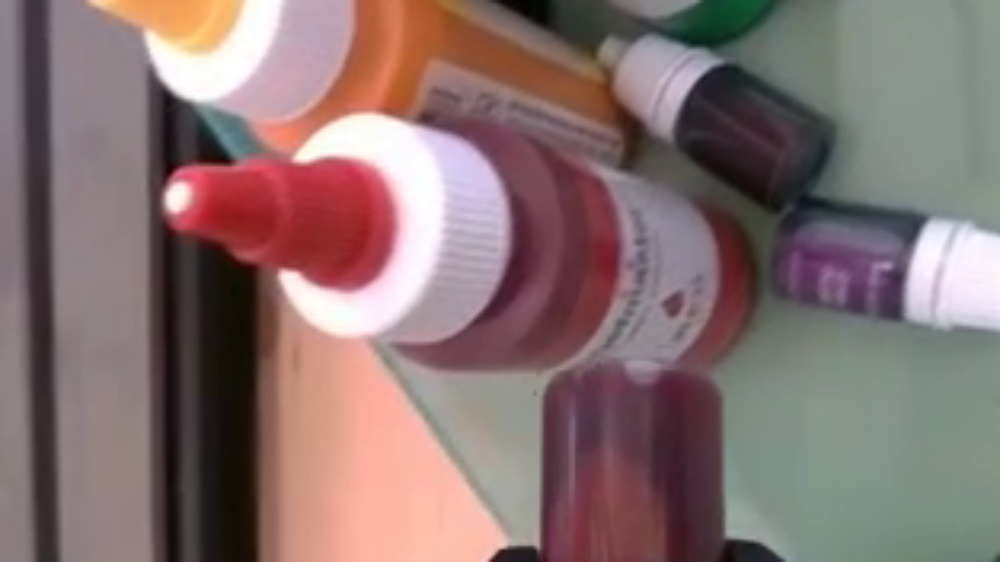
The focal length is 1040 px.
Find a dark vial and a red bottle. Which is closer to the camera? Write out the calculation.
Dark vial: pixel (746, 132), depth: about 18.0 cm
Red bottle: pixel (461, 247), depth: about 12.3 cm
Comparison: 12.3 < 18.0
Answer: red bottle
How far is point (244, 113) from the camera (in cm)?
14.2
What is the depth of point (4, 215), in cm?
168.5
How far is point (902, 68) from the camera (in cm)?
18.2
